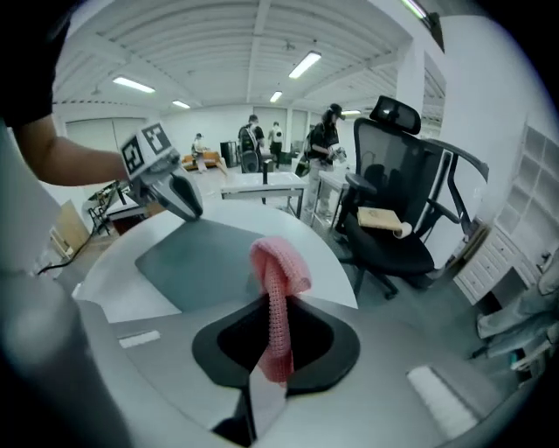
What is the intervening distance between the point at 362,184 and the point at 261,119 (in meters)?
6.521

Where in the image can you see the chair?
(407,210)

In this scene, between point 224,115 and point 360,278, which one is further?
point 224,115

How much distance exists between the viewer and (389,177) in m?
0.695

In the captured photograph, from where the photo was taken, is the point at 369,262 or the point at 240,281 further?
the point at 369,262

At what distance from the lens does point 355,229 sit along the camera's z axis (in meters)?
0.634

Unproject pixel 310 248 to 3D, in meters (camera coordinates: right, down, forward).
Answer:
(0.052, 0.035, 0.215)

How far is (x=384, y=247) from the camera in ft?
1.782

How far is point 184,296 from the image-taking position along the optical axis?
0.126 metres

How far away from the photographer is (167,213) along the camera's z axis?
280 mm

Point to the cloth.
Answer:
[277,263]

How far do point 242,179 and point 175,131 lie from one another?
604.7 centimetres

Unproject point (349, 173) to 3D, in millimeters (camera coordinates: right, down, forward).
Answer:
(344, -263, 573)

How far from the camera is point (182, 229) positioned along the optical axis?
225mm

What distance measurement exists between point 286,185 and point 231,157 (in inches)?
215.56

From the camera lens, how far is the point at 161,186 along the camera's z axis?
0.182m

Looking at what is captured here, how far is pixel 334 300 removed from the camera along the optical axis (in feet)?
0.468

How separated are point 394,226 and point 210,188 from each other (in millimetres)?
3831

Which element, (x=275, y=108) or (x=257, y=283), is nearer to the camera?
(x=257, y=283)

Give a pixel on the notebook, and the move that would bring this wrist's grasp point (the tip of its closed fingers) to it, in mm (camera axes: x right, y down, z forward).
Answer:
(204, 258), offset (-100, -9, 68)
